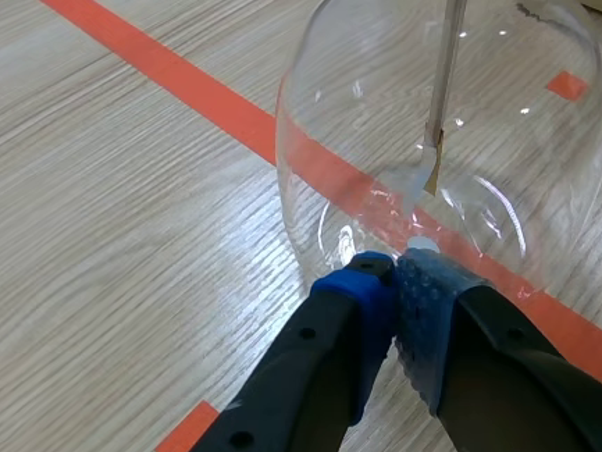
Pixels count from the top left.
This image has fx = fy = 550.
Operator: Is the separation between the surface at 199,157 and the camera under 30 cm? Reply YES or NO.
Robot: YES
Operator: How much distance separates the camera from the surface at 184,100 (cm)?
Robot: 25.9
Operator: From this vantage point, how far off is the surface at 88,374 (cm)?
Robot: 18.0
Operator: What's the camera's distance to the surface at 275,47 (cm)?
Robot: 27.6
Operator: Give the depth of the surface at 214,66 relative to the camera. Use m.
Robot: 0.272
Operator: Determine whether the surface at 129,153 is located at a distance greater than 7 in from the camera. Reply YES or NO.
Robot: YES
